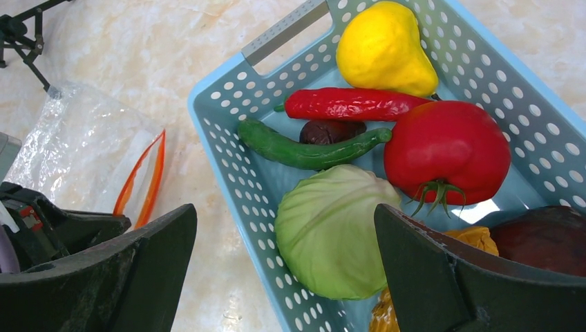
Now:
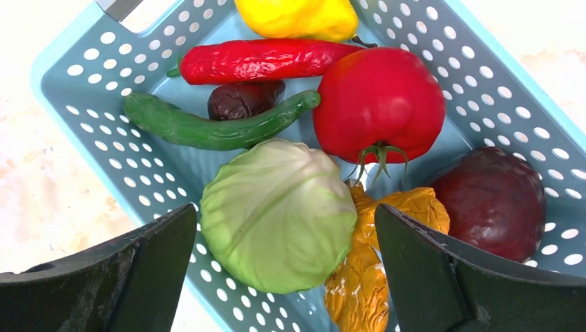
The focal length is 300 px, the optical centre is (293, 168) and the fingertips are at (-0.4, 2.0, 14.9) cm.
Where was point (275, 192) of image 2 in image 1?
[340, 201]
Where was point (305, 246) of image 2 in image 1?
[357, 252]
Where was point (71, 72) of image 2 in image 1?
[213, 96]
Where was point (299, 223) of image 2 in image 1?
[355, 229]
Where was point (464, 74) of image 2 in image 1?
[533, 131]
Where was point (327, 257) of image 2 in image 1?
[376, 270]
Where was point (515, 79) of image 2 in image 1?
[580, 136]
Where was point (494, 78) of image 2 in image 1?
[561, 135]
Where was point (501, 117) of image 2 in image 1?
[573, 175]
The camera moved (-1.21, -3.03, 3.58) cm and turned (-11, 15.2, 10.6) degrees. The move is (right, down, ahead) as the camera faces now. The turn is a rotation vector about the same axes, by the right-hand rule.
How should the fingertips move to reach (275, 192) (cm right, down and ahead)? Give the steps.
In image 1: (340, 201)
Lens distortion: small
Corrected for the turn = (340, 201) rotated by (11, -15.2, -10.6) degrees = (260, 141)
Shift in y = 141 - 192 = -51 px
Pixels from centre = 141 - 168 = -27 px
Depth = (focal length · move down - pixels from centre · move ahead) / shift = (300 · (-3.03) - (-27) · 3.58) / (-51) = (-909 - (-96.66)) / (-51) = -812.34 / (-51) = 15.9 cm
Right of the camera = (x - centre x) · depth / focal length = (275 - 293) · 15.9 / 300 = -1.0 cm
Down from the camera = (y - centre y) · depth / focal length = (192 - 168) · 15.9 / 300 = 1.3 cm
From the fingertips = (right, down, depth) - fingertips = (-1.0, 1.3, 15.9) - (-0.4, 2.0, 14.9) = (-0.6, -0.7, 1.0) cm
If I closed now, would that point be between the fingertips? maybe
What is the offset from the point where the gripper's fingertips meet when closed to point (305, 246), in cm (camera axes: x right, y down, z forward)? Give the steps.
In image 1: (357, 252)
Lens distortion: small
Corrected for the turn = (357, 252) rotated by (11, -15.2, -10.6) degrees = (284, 186)
Shift in y = 186 - 246 = -60 px
Pixels from centre = 186 - 168 = 18 px
Depth = (focal length · move down - pixels from centre · move ahead) / shift = (300 · (-3.03) - 18 · 3.58) / (-60) = (-909 - 64.44) / (-60) = -973.44 / (-60) = 16.2 cm
Right of the camera = (x - centre x) · depth / focal length = (305 - 293) · 16.2 / 300 = 0.6 cm
Down from the camera = (y - centre y) · depth / focal length = (246 - 168) · 16.2 / 300 = 4.2 cm
From the fingertips = (right, down, depth) - fingertips = (0.6, 4.2, 16.2) - (-0.4, 2.0, 14.9) = (1.0, 2.2, 1.3) cm
If I closed now, would that point be between the fingertips? no
